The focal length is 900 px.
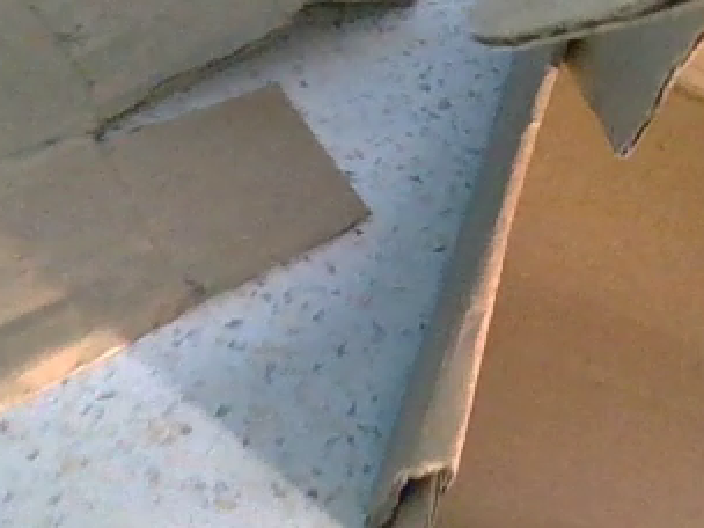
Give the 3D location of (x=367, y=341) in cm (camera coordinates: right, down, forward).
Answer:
(0.4, 1.8, 21.3)

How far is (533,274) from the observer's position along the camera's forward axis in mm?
228

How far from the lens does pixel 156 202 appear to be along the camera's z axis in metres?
0.22

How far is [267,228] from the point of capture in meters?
0.22

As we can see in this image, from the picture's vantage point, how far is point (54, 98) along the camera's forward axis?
0.726 feet

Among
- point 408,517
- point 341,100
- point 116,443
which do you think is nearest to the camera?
point 408,517

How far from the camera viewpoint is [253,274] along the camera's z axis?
0.701ft

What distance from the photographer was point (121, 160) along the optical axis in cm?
21.8

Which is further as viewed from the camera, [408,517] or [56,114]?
[56,114]

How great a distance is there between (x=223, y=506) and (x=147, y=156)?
3.29 inches

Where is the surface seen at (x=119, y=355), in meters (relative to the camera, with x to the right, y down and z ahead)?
(-0.050, 0.020, 0.202)

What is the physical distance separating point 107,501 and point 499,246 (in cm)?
9.5

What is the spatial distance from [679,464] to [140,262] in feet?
0.45

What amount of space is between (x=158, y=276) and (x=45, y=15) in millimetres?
71

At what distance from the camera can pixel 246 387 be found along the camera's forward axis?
0.20 meters

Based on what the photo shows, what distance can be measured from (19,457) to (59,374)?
0.062ft

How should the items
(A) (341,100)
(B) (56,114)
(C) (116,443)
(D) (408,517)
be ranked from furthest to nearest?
1. (A) (341,100)
2. (B) (56,114)
3. (C) (116,443)
4. (D) (408,517)

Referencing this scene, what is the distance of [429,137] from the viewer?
242mm

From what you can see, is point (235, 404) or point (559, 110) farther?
point (559, 110)

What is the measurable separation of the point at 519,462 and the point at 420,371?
33 mm

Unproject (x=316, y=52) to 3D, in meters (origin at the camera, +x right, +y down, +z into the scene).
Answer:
(-0.009, -0.056, 0.248)

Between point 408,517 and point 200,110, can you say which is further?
point 200,110

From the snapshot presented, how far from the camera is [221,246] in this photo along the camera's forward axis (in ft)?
0.70
